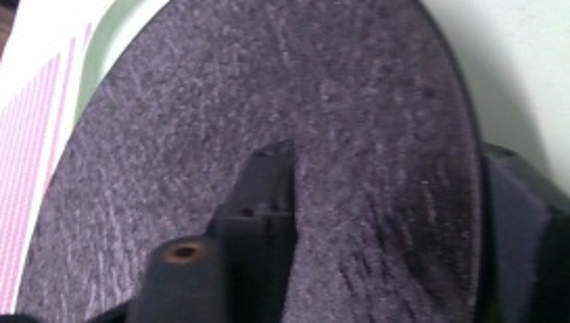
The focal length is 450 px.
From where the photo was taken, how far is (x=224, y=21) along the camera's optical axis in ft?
0.56

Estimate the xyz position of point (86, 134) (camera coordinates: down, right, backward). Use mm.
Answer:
(-12, -91, -219)

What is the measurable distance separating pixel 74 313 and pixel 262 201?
0.15 m

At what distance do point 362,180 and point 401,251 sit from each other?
0.068ft

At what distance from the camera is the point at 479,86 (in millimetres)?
111

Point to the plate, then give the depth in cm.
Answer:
(255, 111), 15.3 cm

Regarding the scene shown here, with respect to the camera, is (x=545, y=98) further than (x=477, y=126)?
Yes

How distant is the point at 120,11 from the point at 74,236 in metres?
0.14

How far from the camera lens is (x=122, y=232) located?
0.19 meters

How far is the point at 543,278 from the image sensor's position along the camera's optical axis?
0.212ft

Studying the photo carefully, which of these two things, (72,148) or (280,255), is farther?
(72,148)

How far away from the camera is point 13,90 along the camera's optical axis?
0.44 meters

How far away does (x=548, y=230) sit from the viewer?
0.203ft

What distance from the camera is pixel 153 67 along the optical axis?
196mm

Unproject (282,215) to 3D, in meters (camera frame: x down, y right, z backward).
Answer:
(0.009, 0.000, -0.078)

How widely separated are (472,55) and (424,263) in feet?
0.19

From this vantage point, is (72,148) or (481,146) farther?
(72,148)

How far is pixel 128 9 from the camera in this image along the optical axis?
28.0cm
